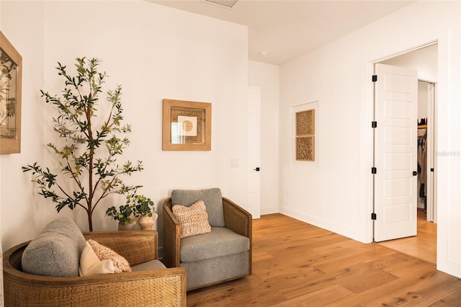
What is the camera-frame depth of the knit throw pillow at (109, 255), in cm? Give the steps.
Edges: (87, 240), (129, 271)
Real size across the line of sight ≈ 32.5 cm
Size in the image = √((129 − 87)² + (271 − 240)²) = 52 px
Focal length ≈ 270 px
Distance from the camera = focal length × real size ÷ size in the image = 270 × 32.5 ÷ 52 = 168.8 cm
